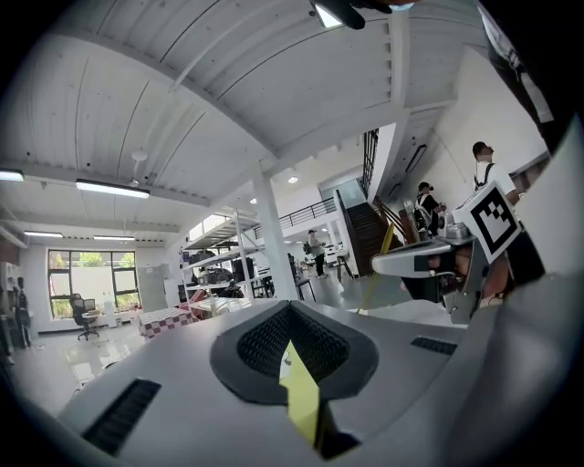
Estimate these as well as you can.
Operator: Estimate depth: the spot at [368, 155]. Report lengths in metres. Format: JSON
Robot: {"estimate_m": 4.076}
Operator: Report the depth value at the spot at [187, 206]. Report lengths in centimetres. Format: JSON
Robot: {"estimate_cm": 286.0}
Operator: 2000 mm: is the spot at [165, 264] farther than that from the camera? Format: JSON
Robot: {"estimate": true}
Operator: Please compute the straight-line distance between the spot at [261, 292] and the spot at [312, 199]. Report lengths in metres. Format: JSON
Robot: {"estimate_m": 4.949}
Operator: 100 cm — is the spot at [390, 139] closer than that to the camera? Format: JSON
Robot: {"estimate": false}
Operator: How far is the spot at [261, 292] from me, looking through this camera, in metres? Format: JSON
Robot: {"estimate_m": 4.000}
